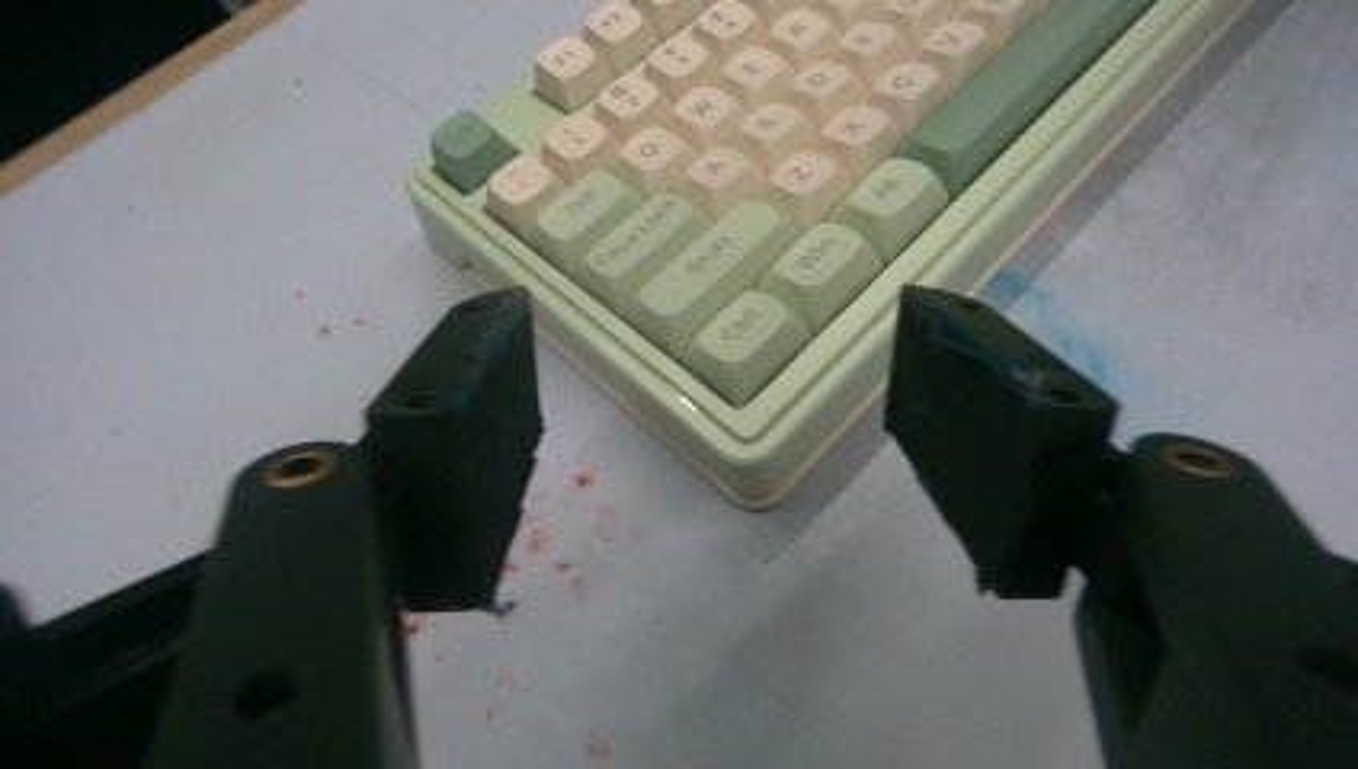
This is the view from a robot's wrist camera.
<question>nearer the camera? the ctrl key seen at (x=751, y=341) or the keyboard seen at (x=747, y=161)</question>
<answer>It's the ctrl key.</answer>
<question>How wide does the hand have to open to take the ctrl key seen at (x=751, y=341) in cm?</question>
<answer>2 cm, roughly.</answer>
